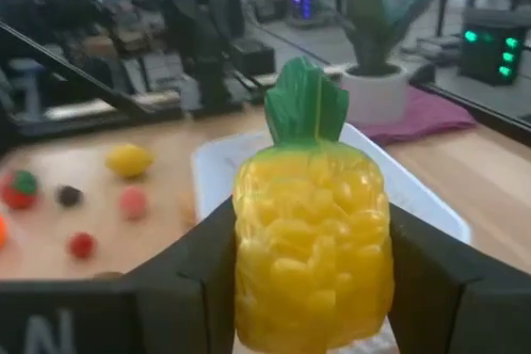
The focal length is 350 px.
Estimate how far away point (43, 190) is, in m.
0.459
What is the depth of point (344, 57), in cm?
377.4
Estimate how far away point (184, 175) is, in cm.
46.1
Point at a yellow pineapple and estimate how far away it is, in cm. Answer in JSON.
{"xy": [312, 250], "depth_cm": 8.0}
